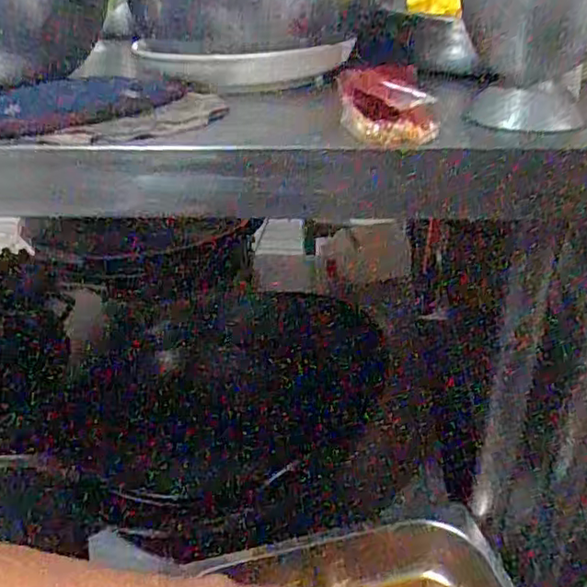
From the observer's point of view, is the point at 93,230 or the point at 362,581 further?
the point at 362,581

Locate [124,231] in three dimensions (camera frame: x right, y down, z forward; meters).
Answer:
(-0.128, -0.047, 0.473)

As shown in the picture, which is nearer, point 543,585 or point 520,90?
point 520,90

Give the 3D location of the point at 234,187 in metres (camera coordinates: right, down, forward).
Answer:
(-0.044, -0.079, 0.459)

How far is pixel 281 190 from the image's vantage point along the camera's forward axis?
1.515ft

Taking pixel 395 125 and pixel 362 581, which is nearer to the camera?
pixel 395 125

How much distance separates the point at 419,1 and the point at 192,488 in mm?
555

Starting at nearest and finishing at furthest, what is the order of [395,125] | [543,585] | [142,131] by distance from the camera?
[395,125], [142,131], [543,585]

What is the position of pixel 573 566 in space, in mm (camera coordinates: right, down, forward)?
(264, 257, 574)

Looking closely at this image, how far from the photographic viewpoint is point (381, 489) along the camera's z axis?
620 millimetres

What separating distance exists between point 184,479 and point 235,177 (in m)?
0.292

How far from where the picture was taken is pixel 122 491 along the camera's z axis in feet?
1.823

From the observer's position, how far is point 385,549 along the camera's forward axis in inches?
24.44

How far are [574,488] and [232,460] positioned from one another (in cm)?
33.0

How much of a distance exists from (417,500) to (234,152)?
1.297 ft

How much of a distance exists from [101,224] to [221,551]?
1.062 ft

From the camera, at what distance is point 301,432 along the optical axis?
0.597 metres

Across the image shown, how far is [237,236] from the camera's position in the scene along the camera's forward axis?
18.97 inches

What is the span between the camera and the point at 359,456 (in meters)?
0.614

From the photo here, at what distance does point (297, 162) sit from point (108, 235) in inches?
6.18

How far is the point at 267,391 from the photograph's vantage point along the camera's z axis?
572 mm

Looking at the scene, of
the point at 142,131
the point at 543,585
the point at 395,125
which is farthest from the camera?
the point at 543,585

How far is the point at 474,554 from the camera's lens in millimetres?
608
